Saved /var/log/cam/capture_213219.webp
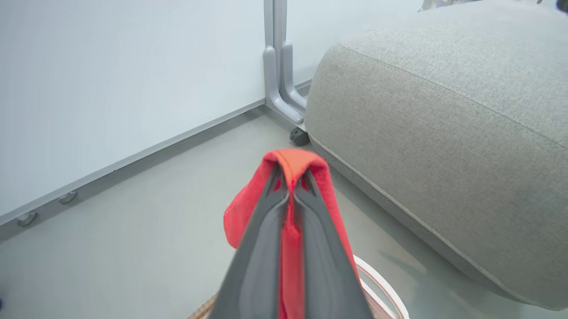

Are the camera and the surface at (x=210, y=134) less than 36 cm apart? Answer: No.
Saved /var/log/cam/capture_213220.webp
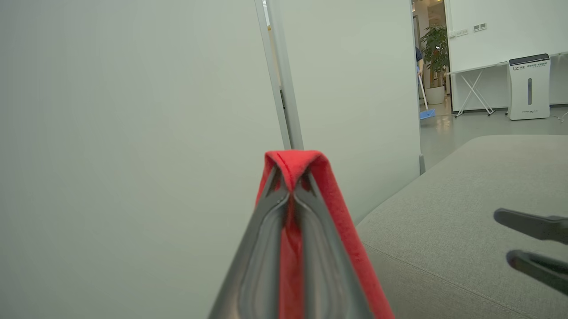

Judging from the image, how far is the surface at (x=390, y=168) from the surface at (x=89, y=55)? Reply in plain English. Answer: It comes to 119 cm.
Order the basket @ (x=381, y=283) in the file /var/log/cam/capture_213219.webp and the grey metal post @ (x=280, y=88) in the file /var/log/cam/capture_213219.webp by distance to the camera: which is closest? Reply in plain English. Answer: It's the basket.
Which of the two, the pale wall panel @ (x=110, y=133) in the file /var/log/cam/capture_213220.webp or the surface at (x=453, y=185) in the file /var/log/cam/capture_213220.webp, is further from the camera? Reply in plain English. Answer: It would be the surface at (x=453, y=185) in the file /var/log/cam/capture_213220.webp.
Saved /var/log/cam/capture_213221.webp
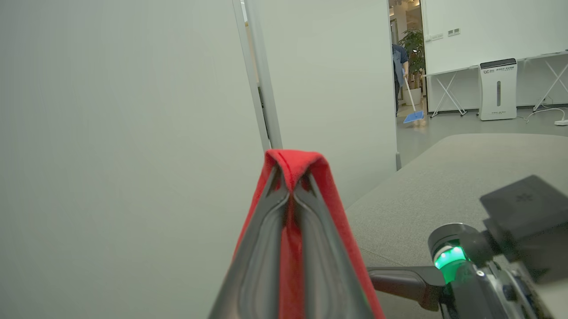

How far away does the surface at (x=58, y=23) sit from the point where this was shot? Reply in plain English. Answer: I'd say 38 cm.
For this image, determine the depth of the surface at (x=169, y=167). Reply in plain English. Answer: It's 53 cm away.
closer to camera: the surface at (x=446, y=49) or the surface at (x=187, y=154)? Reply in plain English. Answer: Closer: the surface at (x=187, y=154)
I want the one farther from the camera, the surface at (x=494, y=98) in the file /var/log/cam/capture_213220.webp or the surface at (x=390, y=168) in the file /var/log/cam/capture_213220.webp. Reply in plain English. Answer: The surface at (x=494, y=98) in the file /var/log/cam/capture_213220.webp is further.
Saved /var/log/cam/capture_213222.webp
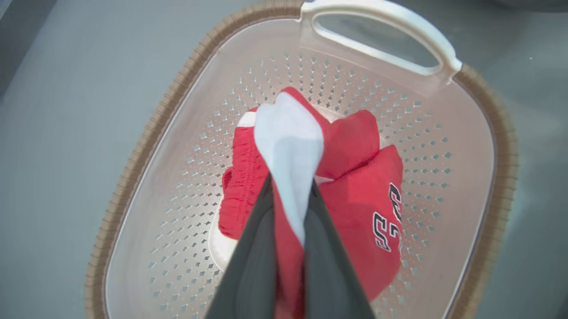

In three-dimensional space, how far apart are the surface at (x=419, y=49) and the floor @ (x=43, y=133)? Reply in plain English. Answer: roughly 56 cm
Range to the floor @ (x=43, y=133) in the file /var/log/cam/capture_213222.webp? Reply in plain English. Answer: It's 36 cm away.
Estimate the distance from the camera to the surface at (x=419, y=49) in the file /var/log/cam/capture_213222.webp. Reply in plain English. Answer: Estimated at 15 cm.
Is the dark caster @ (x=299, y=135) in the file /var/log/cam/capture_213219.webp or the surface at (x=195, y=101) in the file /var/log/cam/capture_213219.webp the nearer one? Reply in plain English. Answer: Looks like the surface at (x=195, y=101) in the file /var/log/cam/capture_213219.webp.
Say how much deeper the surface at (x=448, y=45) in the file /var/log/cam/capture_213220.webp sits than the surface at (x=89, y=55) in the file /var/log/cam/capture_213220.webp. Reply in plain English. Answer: 281 cm more distance.
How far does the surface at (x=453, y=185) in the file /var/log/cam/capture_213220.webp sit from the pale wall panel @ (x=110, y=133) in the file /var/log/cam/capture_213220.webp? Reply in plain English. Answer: roughly 89 cm
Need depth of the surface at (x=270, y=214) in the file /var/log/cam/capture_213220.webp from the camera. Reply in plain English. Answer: 7 cm.
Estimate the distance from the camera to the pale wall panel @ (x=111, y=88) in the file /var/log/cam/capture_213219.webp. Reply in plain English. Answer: The depth is 41 cm.
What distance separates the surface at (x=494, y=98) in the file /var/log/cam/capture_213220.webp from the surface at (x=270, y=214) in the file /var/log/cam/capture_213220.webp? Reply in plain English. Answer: Straight line: 434 cm.
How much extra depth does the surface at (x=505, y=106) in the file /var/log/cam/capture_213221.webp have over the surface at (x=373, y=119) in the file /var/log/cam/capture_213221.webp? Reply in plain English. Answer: That's about 134 cm.
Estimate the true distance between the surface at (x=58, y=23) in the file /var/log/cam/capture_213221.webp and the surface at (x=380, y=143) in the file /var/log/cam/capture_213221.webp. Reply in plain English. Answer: Estimated: 130 cm.
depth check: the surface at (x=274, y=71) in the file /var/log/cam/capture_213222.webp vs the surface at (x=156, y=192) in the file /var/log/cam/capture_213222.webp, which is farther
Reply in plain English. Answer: That's the surface at (x=274, y=71) in the file /var/log/cam/capture_213222.webp.
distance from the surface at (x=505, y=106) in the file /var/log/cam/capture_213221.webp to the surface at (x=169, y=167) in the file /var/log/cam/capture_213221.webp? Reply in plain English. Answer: About 358 cm.
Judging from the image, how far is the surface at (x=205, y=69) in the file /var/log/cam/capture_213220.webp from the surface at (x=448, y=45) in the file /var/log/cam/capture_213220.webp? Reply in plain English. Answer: Approximately 407 cm.
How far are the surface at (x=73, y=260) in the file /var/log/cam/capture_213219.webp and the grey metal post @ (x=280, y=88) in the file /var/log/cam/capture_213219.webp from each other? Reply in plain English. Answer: Looks like 67 cm.
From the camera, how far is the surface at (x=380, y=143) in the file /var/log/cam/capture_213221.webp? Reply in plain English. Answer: Depth: 123 cm.
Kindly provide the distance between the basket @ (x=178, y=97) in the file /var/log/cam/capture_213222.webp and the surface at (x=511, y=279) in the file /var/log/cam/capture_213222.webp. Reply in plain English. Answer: ~44 cm
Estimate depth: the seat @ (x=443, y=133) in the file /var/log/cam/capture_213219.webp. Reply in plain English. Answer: It's roughly 30 cm from the lens.
